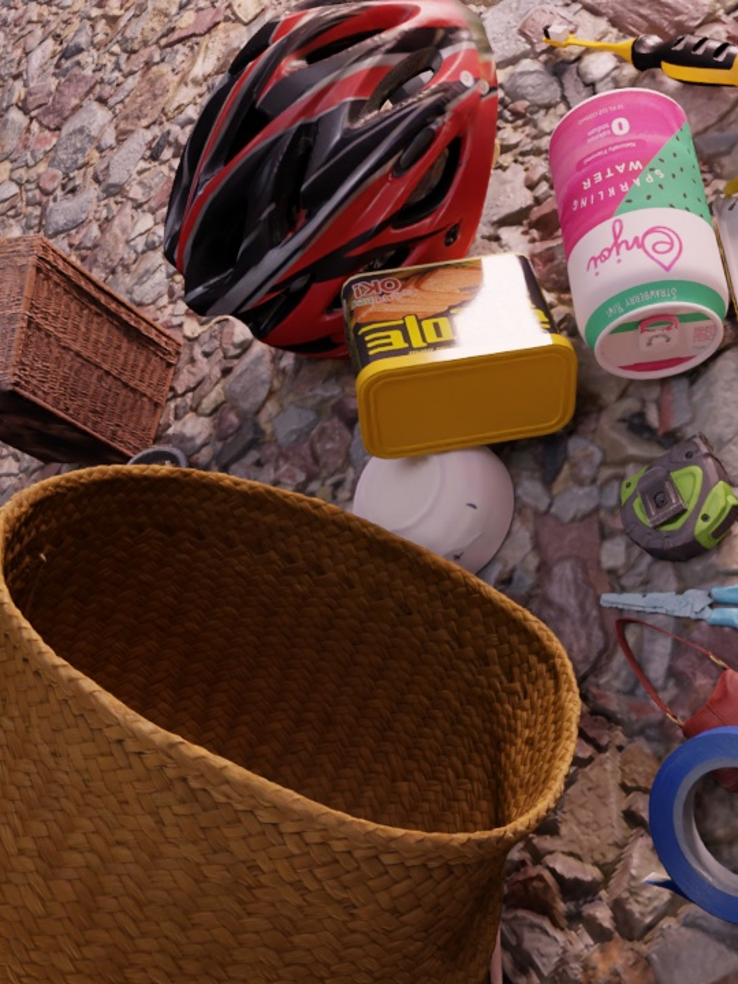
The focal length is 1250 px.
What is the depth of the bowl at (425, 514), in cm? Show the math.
Endpoints: (351, 507), (514, 507)
Real size ≈ 10.3 cm
Apparent size = 514 − 351 = 163 px
Depth = focal length × real size / apparent size = 1250 × 10.3 / 163 = 79.0 cm
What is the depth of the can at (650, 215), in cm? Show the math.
Endpoints: (604, 92), (668, 376)
Real size ≈ 17.5 cm
Apparent size = √((668 − 604)² + (376 − 92)²) = 291 px
Depth = focal length × real size / apparent size = 1250 × 17.5 / 291 = 75.2 cm
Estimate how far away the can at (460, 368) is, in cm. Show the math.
Endpoints: (356, 386), (576, 353)
Real size ≈ 13.8 cm
Apparent size = √((576 − 356)² + (386 − 353)²) = 222 px
Depth = focal length × real size / apparent size = 1250 × 13.8 / 222 = 77.7 cm
